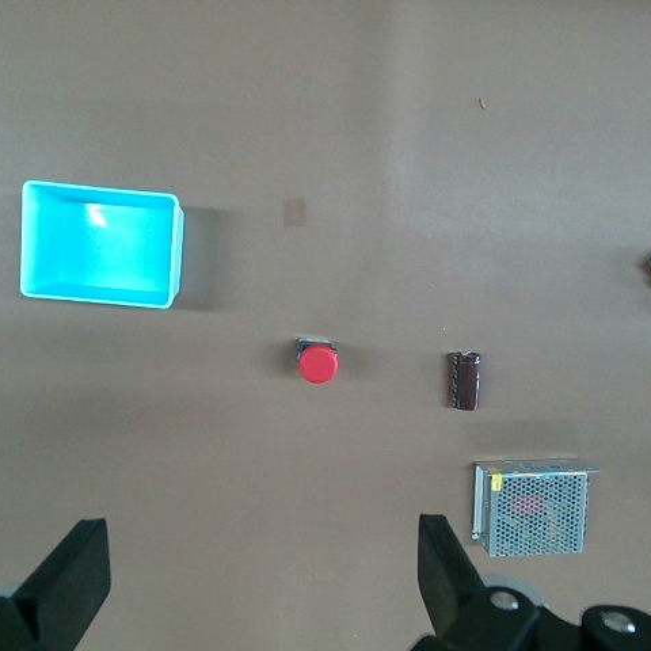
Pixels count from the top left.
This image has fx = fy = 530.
> Is the cyan box at 102,292 further left than the gripper is? True or false?
True.
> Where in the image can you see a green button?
I can't tell, because I don't see any green button.
